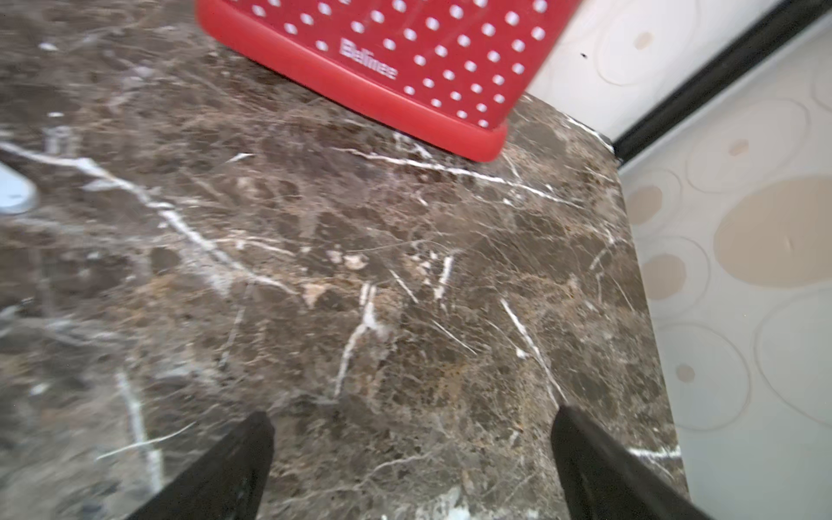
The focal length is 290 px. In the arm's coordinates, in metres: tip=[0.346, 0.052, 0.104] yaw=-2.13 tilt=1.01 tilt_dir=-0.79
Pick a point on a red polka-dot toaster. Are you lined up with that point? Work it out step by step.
Red polka-dot toaster: pixel (431, 66)
Going straight down, the gripper lands at: (361, 427)
Error right in the image: about 0.014 m
Error up in the image: about 0.224 m
Image right, in the arm's axes = (cos(yaw), sin(yaw)) = (cos(-2.13), sin(-2.13)) = (-0.531, -0.848)
Image up, in the arm's axes = (-sin(yaw), cos(yaw)) = (0.848, -0.531)
Move = error right * image right + error up * image up = 0.014 * (-0.531, -0.848) + 0.224 * (0.848, -0.531) = (0.183, -0.131) m
Target = tip + move = (0.346, 0.052) + (0.183, -0.131) = (0.529, -0.079) m
Distance to move = sqrt(0.183^2 + (-0.131)^2) = 0.225 m
Lined up (within 0.02 m)? 0.225 >= 0.02, so no
